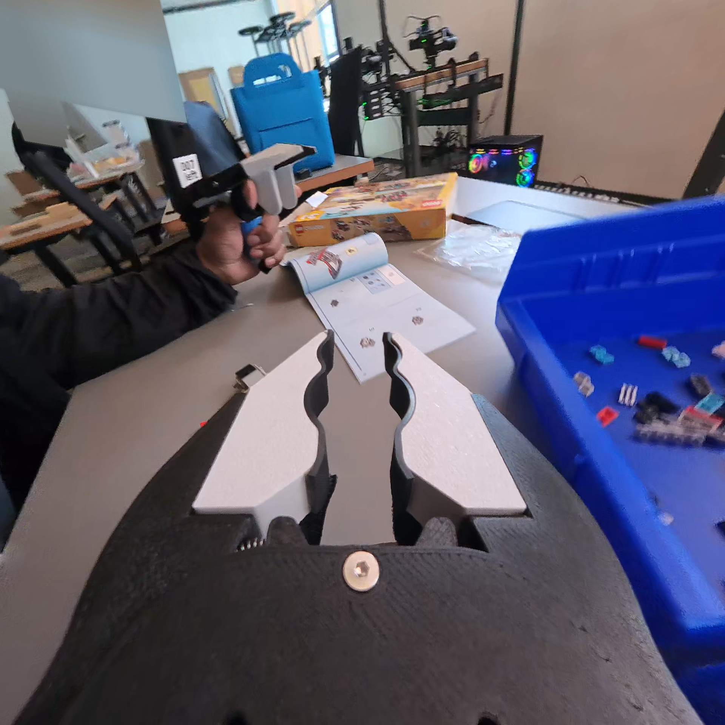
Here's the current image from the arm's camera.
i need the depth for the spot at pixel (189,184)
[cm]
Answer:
Approximately 38 cm.
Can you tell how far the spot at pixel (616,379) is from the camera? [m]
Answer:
Roughly 0.22 m from the viewpoint.
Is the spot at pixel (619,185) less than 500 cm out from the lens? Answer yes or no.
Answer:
yes
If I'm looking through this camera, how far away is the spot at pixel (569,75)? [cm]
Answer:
218 cm from the camera.
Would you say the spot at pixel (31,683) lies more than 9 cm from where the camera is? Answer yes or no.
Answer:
yes
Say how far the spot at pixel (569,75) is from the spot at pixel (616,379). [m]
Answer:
Straight line: 3.12 m.
